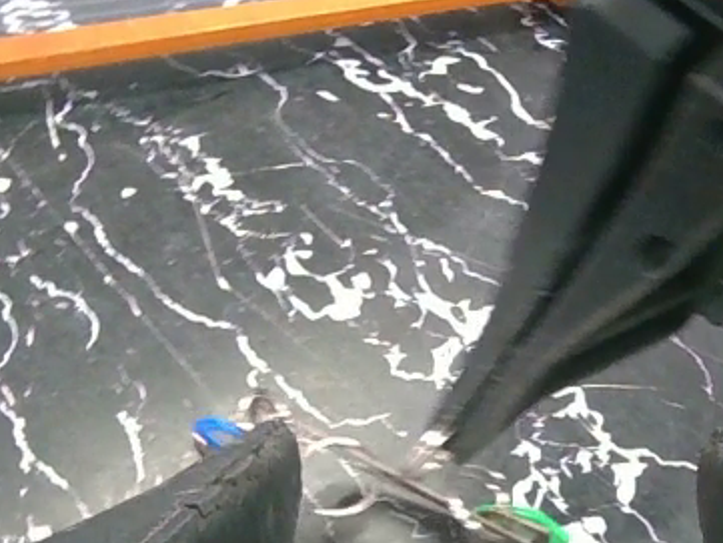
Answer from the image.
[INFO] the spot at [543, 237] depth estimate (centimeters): 19.4
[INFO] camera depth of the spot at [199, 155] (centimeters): 39.4
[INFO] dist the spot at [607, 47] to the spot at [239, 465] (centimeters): 10.4
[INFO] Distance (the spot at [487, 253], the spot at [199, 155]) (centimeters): 13.1
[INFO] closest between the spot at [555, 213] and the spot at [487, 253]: spot at [555, 213]
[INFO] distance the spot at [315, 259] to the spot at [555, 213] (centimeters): 18.2
